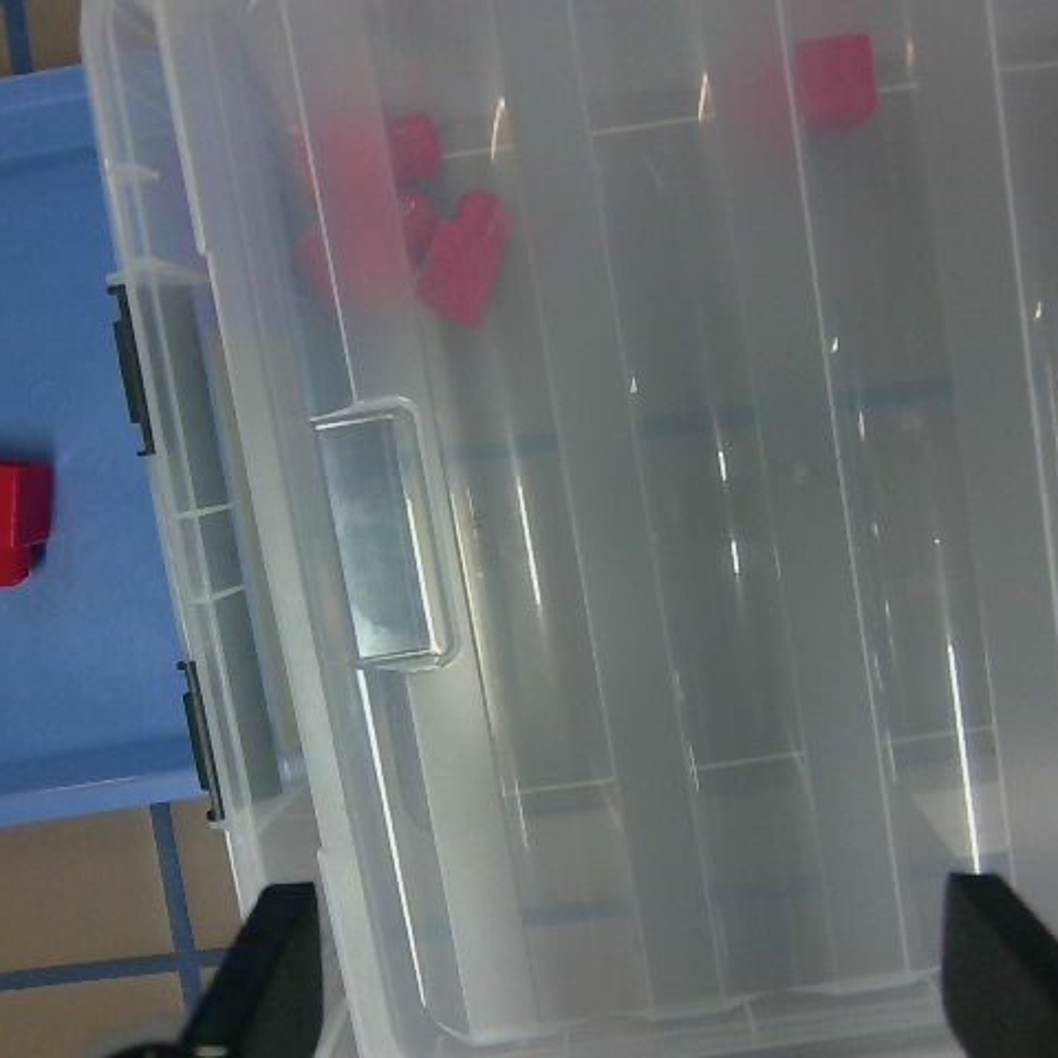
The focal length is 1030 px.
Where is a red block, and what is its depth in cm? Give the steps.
Position in the image: (1, 519)
Endpoints: (1, 459), (1, 587)
Size in pixels = 587 − 459 = 128 px
True size ≈ 5.9 cm
Depth = focal length × true size ÷ size in pixels = 1030 × 5.9 ÷ 128 = 47.5 cm
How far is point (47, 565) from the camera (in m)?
0.492
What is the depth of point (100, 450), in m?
0.485
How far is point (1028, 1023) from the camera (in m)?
0.114
